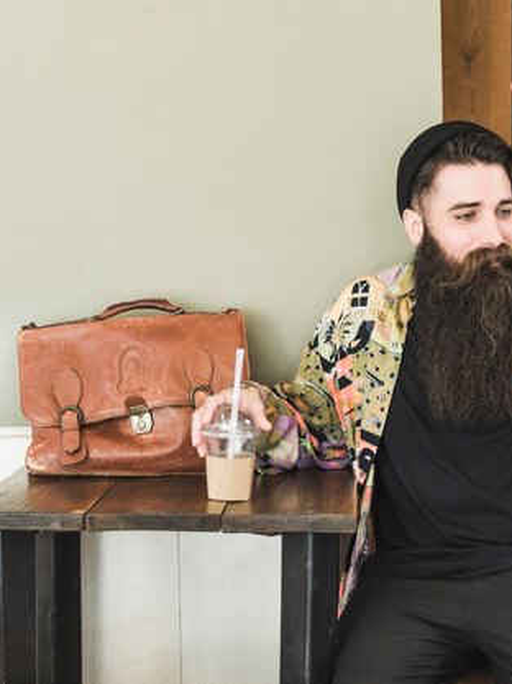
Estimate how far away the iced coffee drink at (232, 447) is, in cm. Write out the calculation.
Edges: (227, 404), (233, 502)
Actual size ~ 16.5 cm
Apparent size = sqrt((233 - 227)**2 + (502 - 404)**2) = 98 px
Focal length ~ 1210 px
Distance = focal length * actual size / apparent size = 1210 * 16.5 / 98 = 203.7 cm
